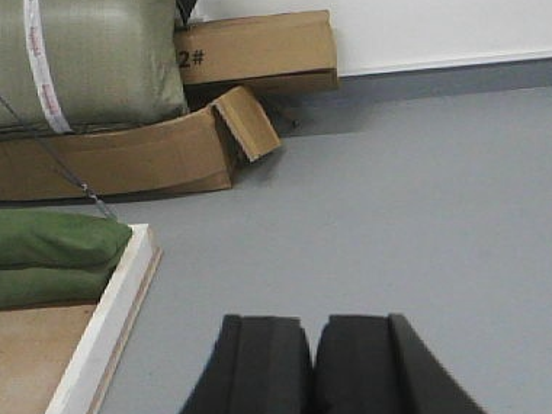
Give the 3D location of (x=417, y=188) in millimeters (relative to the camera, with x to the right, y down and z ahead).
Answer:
(387, -52, 1950)

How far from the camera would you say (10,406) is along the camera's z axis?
1426mm

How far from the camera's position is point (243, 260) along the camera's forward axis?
1.76 m

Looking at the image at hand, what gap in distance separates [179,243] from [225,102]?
0.43 meters

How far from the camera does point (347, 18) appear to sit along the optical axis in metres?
2.35

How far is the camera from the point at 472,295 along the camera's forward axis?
152.2 centimetres

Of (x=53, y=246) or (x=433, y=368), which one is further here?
(x=53, y=246)

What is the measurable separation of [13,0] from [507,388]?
1.55 meters

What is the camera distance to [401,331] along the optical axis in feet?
0.45

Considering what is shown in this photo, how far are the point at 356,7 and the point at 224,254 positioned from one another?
1013 millimetres

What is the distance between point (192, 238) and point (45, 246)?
39.4 cm

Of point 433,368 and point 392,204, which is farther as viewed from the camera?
point 392,204

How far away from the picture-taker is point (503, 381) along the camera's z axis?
130.8cm

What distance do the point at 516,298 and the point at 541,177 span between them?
0.53 meters

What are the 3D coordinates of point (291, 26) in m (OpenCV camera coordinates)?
(0.046, -0.541, 2.139)

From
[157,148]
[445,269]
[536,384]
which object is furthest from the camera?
[157,148]

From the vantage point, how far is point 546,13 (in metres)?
2.27

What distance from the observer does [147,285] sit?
172.5 cm

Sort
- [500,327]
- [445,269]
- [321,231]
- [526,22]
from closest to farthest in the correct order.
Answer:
[500,327] → [445,269] → [321,231] → [526,22]

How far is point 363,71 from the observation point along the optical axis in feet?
8.01

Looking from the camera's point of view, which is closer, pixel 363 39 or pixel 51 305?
pixel 51 305

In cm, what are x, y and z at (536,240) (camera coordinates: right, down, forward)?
(60.8, 7.8, 166.1)

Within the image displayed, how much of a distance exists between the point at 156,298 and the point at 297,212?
456 mm
